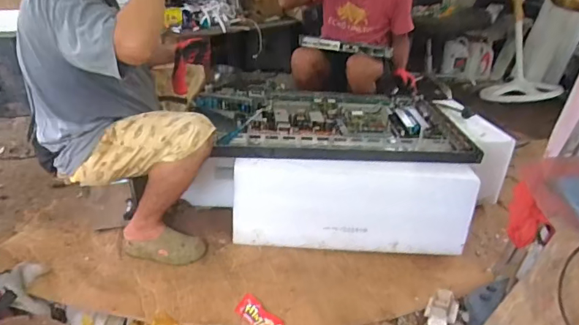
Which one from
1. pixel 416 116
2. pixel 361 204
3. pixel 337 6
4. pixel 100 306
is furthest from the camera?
pixel 337 6

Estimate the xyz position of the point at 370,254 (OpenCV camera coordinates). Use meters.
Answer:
(0.288, 0.327, 1.612)

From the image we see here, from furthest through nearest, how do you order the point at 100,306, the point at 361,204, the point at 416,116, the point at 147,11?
the point at 416,116 > the point at 361,204 > the point at 100,306 > the point at 147,11

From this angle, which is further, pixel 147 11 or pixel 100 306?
pixel 100 306

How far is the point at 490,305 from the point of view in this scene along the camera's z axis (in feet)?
4.335

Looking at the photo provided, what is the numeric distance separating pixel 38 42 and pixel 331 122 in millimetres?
961

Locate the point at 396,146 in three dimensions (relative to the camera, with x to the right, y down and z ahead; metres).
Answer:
(0.389, -0.058, 1.668)

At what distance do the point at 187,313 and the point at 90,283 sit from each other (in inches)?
11.95

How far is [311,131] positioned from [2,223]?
112.0cm

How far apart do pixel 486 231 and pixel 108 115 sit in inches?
57.12

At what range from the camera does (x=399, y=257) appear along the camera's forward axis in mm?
1624

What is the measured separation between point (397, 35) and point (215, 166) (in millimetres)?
1289

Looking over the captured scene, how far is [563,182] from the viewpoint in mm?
1229

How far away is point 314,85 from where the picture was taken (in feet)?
7.232

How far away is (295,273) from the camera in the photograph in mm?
1455

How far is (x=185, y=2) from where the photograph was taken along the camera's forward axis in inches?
90.25

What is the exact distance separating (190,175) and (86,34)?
47.4cm

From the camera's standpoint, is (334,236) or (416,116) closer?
(334,236)

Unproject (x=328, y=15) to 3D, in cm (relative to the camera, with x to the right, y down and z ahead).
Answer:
(20.7, -76.6, 241.4)

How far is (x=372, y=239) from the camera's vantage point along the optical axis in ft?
5.376

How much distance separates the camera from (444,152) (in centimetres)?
165.3

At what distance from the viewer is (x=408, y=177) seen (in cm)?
158.0

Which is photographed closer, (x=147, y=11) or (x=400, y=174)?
(x=147, y=11)
